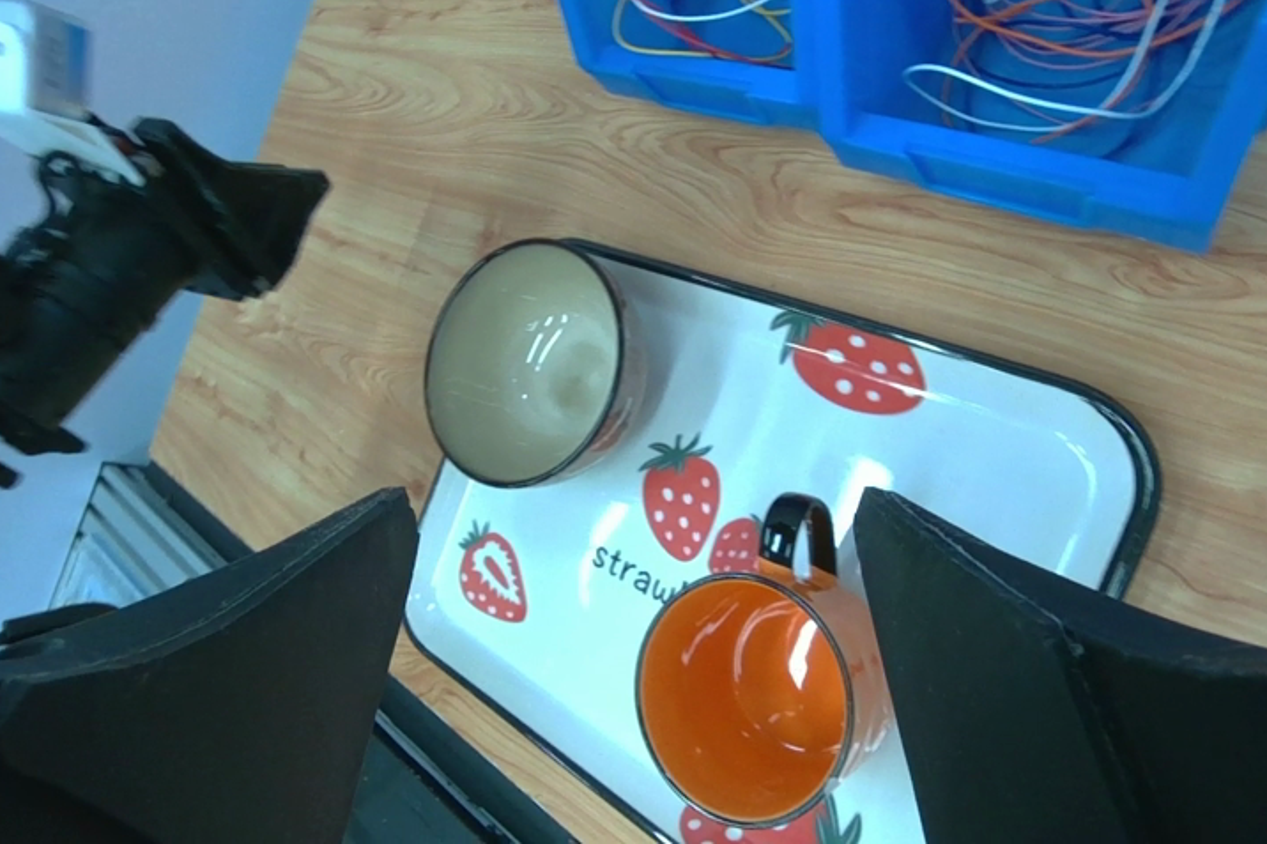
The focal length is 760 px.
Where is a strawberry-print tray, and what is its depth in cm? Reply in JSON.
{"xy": [816, 402], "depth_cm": 37.0}
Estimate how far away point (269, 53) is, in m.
0.72
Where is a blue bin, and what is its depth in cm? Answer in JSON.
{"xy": [715, 87], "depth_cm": 37.4}
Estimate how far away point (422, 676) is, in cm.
48.0
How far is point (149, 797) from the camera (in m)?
0.07
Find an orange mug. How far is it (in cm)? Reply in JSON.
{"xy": [763, 703], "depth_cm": 34.7}
